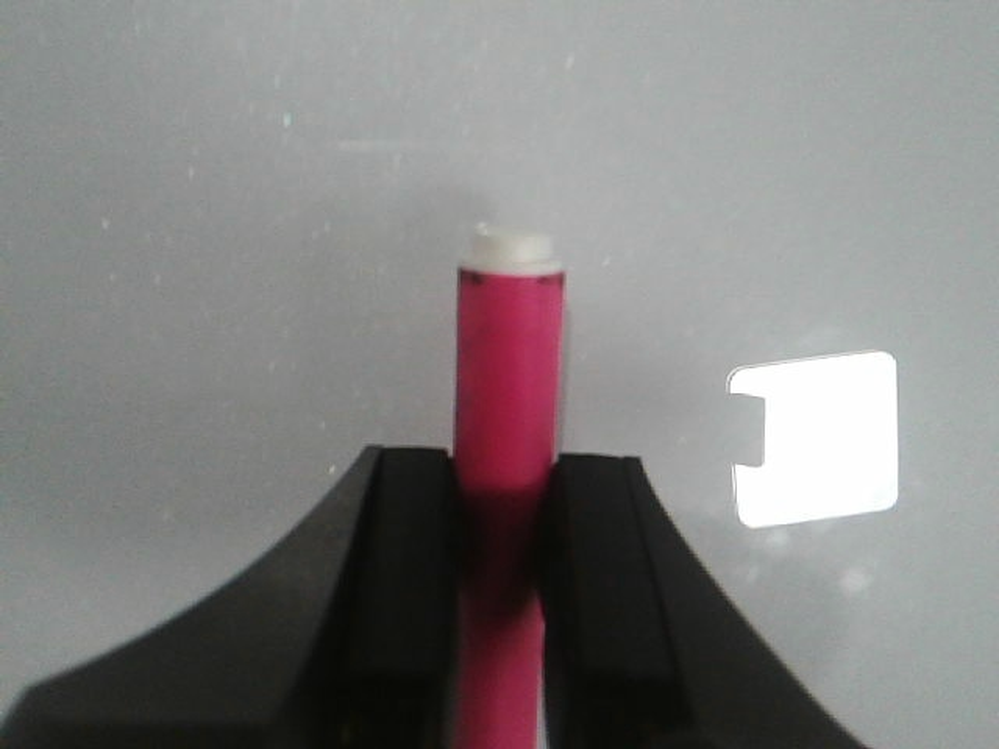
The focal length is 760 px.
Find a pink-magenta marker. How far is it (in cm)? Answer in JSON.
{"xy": [511, 280], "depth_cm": 9.6}
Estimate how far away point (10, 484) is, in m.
0.14
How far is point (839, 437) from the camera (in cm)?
14.7
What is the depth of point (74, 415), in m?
0.13
